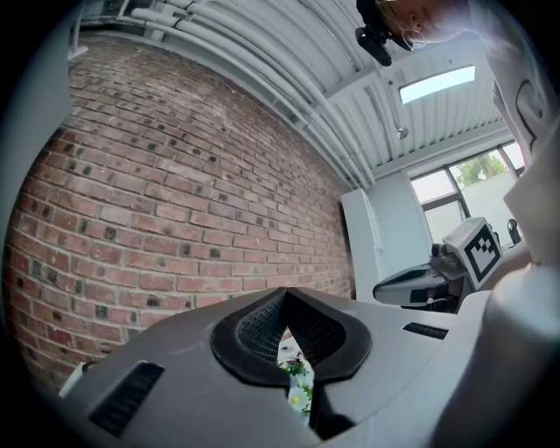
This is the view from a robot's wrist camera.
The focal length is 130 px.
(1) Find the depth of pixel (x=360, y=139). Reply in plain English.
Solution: About 162 centimeters.
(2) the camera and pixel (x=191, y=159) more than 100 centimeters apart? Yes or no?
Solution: no
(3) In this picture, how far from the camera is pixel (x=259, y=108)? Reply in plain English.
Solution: The camera is 90 centimeters from pixel (x=259, y=108).
